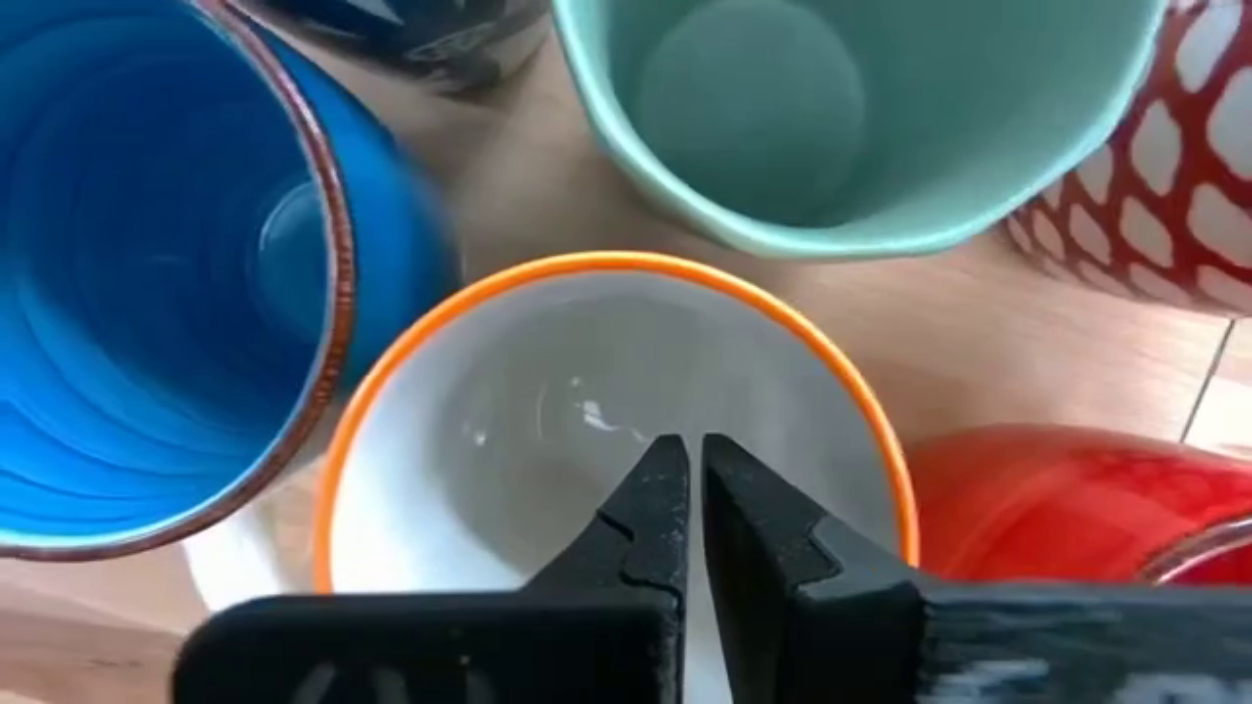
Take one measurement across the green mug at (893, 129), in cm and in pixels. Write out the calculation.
Physical span ≈ 7.5 cm
Edge pixels: (595, 129), (1112, 129)
Span in pixels = 1112 - 595 = 517 px
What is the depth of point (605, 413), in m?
0.160
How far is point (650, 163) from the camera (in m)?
0.091
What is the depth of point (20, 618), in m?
0.247
